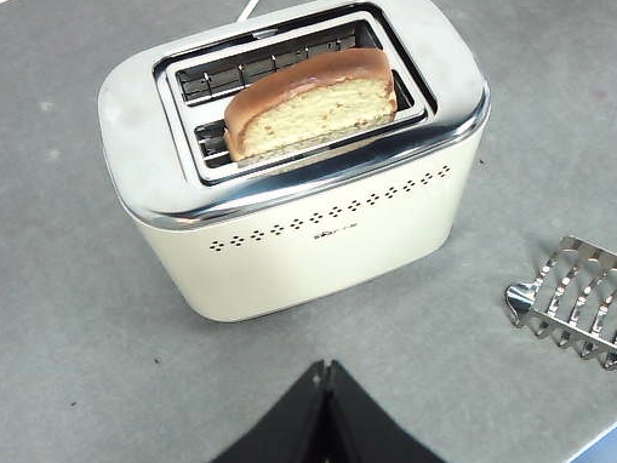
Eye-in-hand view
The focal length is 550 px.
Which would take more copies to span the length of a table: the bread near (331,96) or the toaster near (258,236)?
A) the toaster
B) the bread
B
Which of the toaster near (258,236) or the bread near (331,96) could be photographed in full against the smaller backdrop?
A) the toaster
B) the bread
B
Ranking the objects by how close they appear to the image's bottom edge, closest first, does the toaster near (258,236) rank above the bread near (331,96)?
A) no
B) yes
B
